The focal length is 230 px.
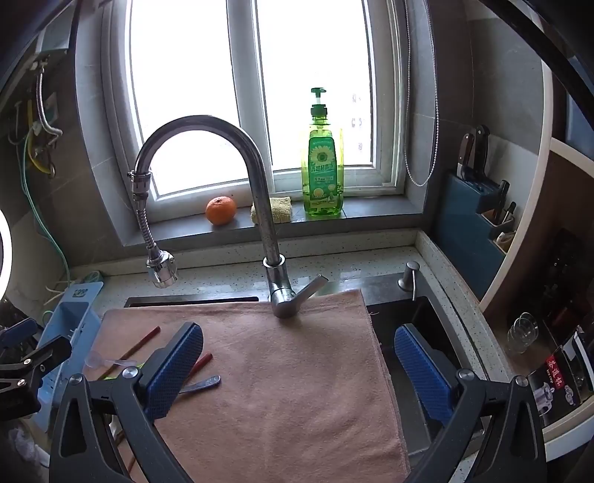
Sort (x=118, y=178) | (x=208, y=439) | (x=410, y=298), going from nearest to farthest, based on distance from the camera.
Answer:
(x=208, y=439), (x=410, y=298), (x=118, y=178)

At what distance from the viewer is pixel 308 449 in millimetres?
196

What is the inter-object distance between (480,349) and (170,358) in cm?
44.0

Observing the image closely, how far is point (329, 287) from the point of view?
44.7 centimetres

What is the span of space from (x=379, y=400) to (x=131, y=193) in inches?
29.33

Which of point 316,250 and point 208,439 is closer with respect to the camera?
point 208,439

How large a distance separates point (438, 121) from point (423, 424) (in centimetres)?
55.1

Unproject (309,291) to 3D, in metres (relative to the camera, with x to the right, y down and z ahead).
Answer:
(0.016, 0.048, 0.332)

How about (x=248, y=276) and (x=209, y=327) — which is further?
(x=248, y=276)

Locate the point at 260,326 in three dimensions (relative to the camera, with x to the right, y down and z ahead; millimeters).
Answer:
(-59, 106, 343)

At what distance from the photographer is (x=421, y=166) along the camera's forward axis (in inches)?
18.15

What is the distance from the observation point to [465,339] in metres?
0.318

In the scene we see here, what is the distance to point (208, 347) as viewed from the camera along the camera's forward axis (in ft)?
1.043

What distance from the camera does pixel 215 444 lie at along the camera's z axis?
200 mm

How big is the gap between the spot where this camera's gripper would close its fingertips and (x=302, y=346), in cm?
20.3

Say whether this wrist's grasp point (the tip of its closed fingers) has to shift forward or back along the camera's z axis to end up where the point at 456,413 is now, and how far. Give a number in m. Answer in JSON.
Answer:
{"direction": "back", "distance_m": 0.082}

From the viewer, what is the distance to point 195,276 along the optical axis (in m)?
0.516

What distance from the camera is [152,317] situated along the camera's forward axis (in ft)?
1.205

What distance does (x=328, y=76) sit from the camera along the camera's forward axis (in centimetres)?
44.3

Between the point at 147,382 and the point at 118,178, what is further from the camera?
the point at 118,178

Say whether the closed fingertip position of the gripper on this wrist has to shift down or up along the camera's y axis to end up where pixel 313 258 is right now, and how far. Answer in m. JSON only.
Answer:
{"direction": "up", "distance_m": 0.037}

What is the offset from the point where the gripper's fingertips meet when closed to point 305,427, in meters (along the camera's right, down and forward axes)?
(0.008, 0.163, 0.090)

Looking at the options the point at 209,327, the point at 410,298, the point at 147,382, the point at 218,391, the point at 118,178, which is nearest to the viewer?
the point at 147,382

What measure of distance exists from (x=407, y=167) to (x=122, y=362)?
757 mm

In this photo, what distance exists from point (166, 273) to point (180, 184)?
1.177ft

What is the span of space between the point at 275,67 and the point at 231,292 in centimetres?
54.4

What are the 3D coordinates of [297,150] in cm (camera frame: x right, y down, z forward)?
(-0.1, -29.1, 57.1)
